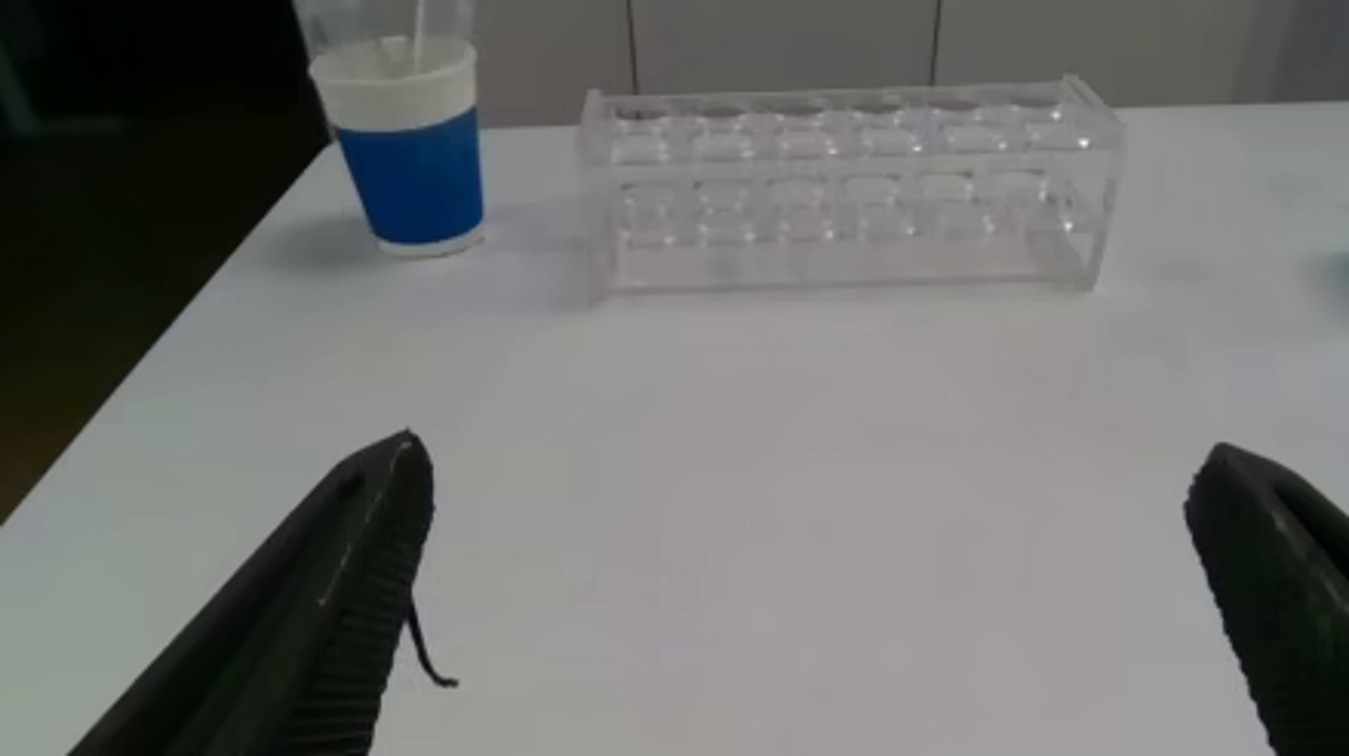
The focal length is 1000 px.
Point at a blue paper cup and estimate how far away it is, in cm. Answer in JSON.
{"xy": [397, 109], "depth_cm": 45.4}
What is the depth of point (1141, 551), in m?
0.327
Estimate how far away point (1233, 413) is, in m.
0.387
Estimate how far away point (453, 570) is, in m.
0.331
